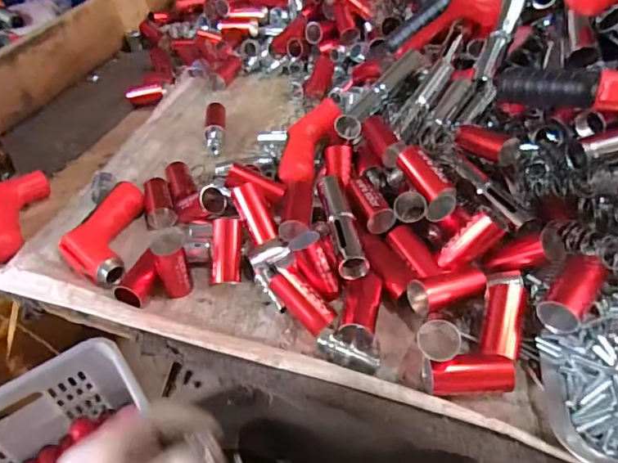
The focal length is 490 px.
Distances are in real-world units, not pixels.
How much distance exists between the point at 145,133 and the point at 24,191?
181 millimetres

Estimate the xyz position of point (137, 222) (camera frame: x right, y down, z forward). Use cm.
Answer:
(-19.6, -1.1, 54.4)

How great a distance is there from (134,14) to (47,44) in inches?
8.45

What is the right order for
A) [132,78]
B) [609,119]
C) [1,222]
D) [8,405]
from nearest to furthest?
[609,119] → [1,222] → [8,405] → [132,78]

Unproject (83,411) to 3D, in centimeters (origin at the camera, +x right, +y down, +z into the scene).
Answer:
(-39.1, 31.3, 81.5)

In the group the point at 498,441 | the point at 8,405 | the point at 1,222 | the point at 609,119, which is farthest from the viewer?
the point at 8,405

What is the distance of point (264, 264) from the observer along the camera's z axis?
0.47 m

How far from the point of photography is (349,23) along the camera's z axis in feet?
2.45

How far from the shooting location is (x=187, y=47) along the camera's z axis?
2.635 ft

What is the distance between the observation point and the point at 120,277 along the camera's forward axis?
47.3 centimetres

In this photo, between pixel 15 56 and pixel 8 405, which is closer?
pixel 15 56

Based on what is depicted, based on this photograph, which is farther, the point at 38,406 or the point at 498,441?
the point at 38,406

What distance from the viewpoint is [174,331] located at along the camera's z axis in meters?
0.42

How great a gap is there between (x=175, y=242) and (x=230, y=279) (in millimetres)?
63

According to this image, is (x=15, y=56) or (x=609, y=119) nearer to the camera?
(x=609, y=119)

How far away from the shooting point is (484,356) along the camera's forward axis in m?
0.39

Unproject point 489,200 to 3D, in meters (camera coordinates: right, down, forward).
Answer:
(0.176, -0.030, 0.491)

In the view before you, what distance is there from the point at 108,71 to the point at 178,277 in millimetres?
578

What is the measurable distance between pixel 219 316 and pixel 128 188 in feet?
0.67

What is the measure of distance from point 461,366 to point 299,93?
48.9 cm

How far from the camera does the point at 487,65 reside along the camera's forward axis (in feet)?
1.86

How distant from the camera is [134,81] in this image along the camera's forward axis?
88.9cm

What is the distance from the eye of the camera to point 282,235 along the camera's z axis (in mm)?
469
